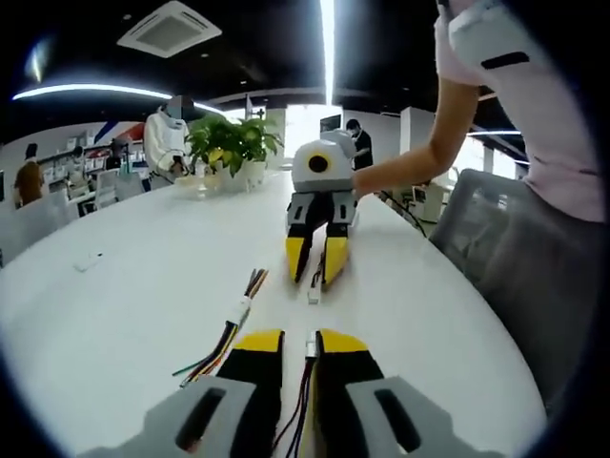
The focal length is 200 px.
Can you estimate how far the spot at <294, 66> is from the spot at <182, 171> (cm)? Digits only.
340.7
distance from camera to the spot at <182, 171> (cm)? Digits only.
110.6
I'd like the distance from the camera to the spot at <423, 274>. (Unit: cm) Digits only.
23.1
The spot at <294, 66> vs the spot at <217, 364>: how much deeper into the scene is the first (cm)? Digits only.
275.5
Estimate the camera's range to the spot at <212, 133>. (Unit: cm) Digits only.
60.7
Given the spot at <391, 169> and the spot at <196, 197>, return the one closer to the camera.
spot at <391, 169>
